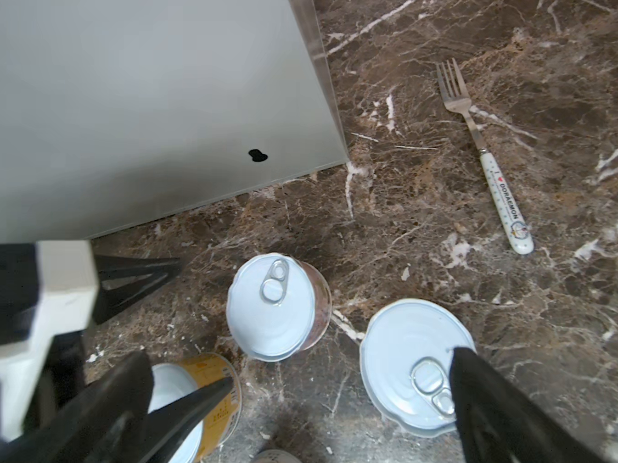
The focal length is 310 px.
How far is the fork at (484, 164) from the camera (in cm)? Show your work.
True size ≈ 18.6 cm
Edge pixels: (441, 62), (523, 254)
Size in pixels = sqrt((523 - 441)^2 + (254 - 62)^2) = 209 px
Distance from the camera = focal length * true size / size in pixels = 310 * 18.6 / 209 = 27.6 cm
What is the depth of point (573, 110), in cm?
26.8
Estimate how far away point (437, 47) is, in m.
0.33
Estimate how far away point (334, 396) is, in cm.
26.3
